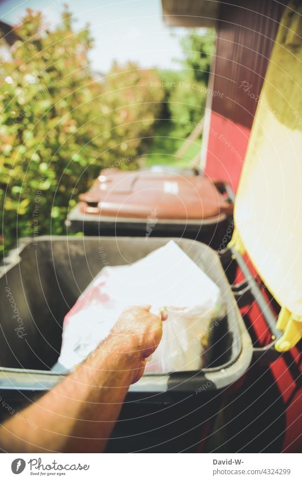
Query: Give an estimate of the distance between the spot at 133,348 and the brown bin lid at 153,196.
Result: About 58.9 cm
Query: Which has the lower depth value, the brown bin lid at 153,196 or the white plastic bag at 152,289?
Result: The white plastic bag
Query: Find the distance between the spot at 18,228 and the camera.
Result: About 130.6 cm
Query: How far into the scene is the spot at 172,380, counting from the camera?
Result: About 57.0 cm
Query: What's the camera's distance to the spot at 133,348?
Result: About 59.1 cm
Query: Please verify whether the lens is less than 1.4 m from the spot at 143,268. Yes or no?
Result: Yes
